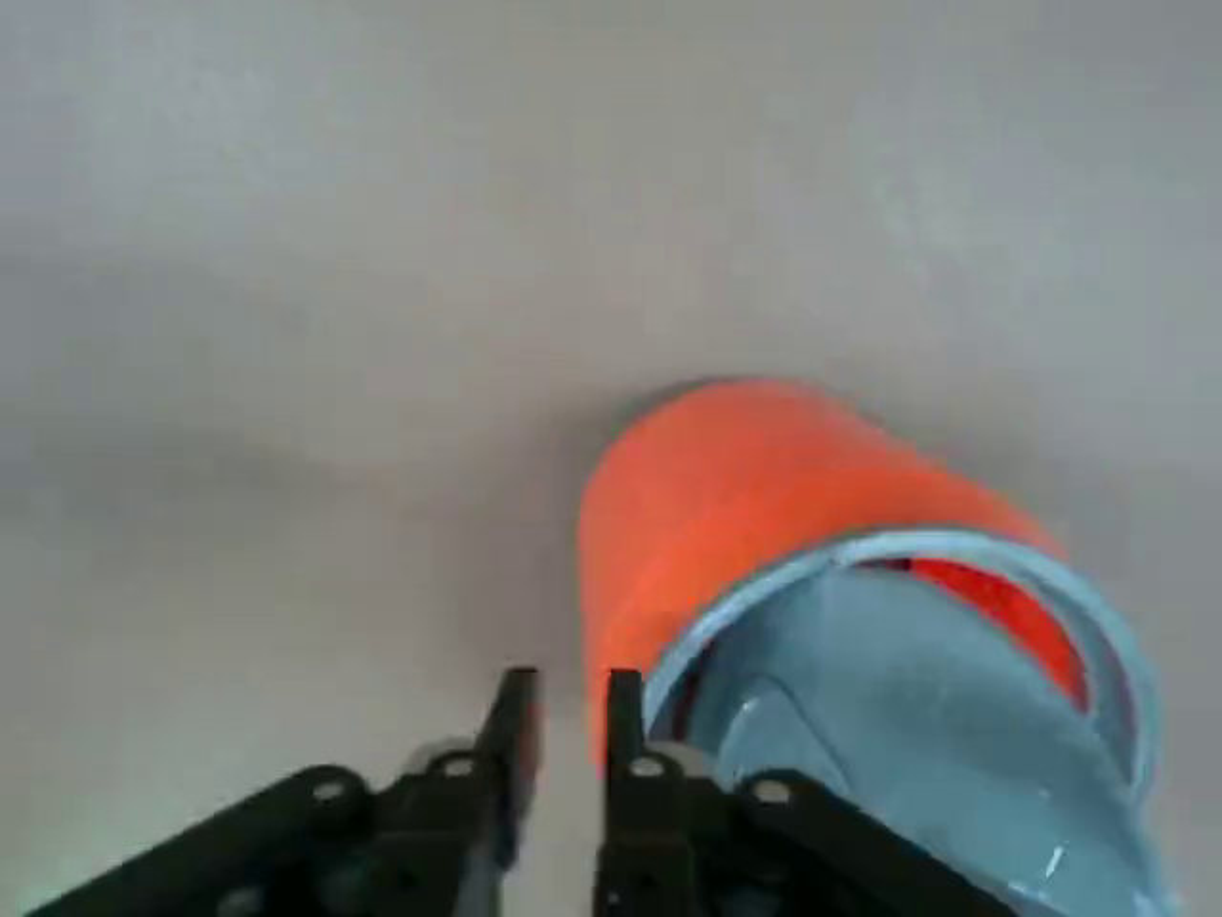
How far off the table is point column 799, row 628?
Approx. 21.0 cm.
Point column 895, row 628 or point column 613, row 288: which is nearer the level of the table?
Point column 613, row 288.
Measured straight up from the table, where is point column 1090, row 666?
Approx. 18.9 cm.
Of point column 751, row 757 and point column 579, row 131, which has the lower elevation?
Point column 579, row 131.
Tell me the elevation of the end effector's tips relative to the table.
Approx. 25.9 cm.
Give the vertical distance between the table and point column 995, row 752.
Approx. 25.4 cm.
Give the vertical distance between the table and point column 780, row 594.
Approx. 20.4 cm.
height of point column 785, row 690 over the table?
Approx. 22.0 cm.
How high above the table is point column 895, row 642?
Approx. 21.9 cm.
